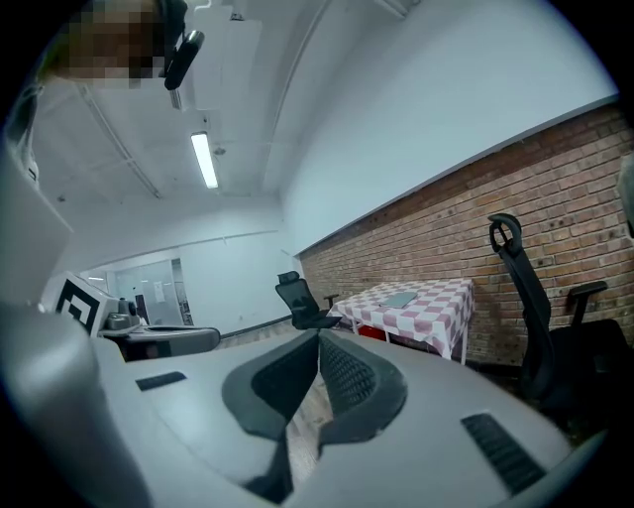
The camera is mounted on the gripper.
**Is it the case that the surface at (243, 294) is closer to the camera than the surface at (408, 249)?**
No.

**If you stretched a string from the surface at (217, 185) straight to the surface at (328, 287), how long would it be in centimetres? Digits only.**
273

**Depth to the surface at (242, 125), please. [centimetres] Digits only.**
164

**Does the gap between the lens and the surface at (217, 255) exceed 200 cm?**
Yes.

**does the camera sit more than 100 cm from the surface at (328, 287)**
Yes.

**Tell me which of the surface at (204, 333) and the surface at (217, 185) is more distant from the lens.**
surface at (217, 185)

